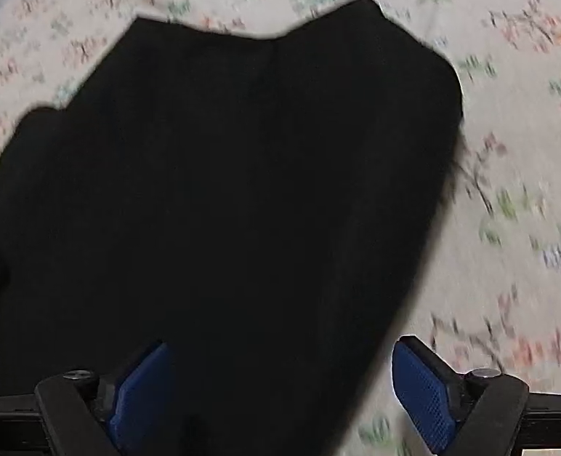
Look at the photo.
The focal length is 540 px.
How far is the spot at pixel (295, 194) from where the picture was taken? Report lengths in centimetres.
23.8
Say whether the spot at pixel (77, 54) is located less than 70 cm from the camera that shot this. True or false?
True
What is the distance between the spot at pixel (479, 146) and the spot at pixel (43, 242), measured point to point? Report lengths in centimetres.
22.8
In this photo, does the spot at pixel (299, 251) lie less than 50 cm from the point the shot was taken from? True or false?
True
What depth would a depth sensor at the camera report for the spot at pixel (479, 146)? Report lengths in centimetres.
23.7
Tell me which of the spot at pixel (43, 242) and the spot at pixel (319, 356) is more distant from the lens.
spot at pixel (43, 242)
